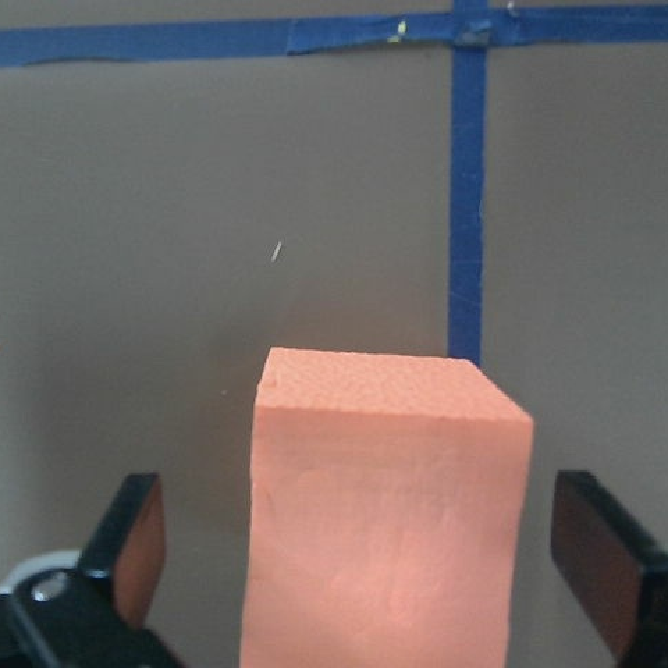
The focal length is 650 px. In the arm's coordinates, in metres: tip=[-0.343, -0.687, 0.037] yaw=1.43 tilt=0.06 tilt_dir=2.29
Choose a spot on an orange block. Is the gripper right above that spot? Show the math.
Orange block: at (391, 458)
Spot straight below the gripper: (355, 489)
Gap right in the image ≈ 0.006 m
Gap up in the image ≈ 0.016 m
Image right, in the arm's axes = (cos(yaw), sin(yaw)) = (cos(1.43), sin(1.43)) = (0.140, 0.990)
Image up, in the arm's axes = (-sin(yaw), cos(yaw)) = (-0.990, 0.140)
Move = gap right * image right + gap up * image up = 0.006 * (0.140, 0.990) + 0.016 * (-0.990, 0.140) = (-0.015, 0.008) m
Goal = tip + move = (-0.343, -0.687) + (-0.015, 0.008) = (-0.358, -0.679) m
Distance to move = sqrt((-0.015)^2 + 0.008^2) = 0.017 m
Lined up (within 0.02 m)? 0.017 < 0.02, so yes
